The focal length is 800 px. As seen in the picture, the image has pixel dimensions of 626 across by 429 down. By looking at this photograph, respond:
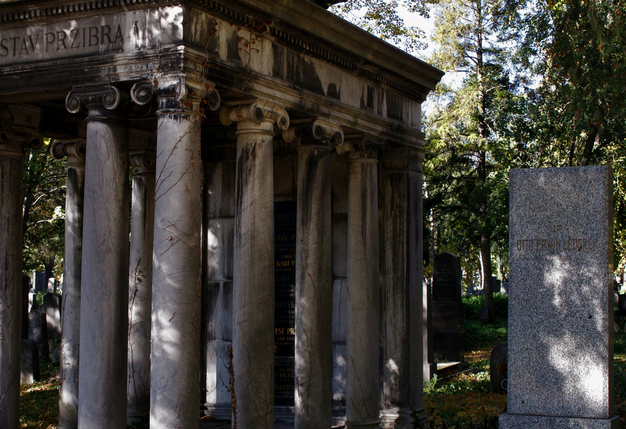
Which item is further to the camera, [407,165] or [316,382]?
[407,165]

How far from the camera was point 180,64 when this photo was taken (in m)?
6.98

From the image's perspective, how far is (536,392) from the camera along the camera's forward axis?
9037 mm

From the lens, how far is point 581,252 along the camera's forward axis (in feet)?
29.3

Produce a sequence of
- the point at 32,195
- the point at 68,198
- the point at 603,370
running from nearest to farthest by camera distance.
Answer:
the point at 603,370 < the point at 68,198 < the point at 32,195

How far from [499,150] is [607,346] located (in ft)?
59.4

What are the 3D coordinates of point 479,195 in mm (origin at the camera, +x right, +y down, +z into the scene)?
(5405, -599, 26345)

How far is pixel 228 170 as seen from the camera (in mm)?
11562

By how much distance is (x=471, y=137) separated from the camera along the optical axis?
2930 cm

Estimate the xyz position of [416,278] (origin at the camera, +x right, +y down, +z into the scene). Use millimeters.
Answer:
(1384, 861, 10874)

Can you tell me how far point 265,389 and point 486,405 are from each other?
6.46 metres

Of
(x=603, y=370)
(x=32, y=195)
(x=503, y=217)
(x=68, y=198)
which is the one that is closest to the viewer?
(x=603, y=370)

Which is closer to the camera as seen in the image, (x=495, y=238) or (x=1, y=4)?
(x=1, y=4)

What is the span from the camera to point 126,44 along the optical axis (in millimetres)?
7257

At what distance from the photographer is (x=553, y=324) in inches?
354

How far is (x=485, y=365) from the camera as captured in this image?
751 inches

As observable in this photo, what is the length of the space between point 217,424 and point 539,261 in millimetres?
4865

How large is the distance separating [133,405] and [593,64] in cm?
954

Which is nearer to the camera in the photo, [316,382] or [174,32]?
[174,32]

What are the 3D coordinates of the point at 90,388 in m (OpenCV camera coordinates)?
(-2.03, 1.59, 7.20)

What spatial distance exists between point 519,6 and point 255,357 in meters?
14.4

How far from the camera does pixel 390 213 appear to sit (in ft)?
35.7

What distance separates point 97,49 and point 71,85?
1.40 ft
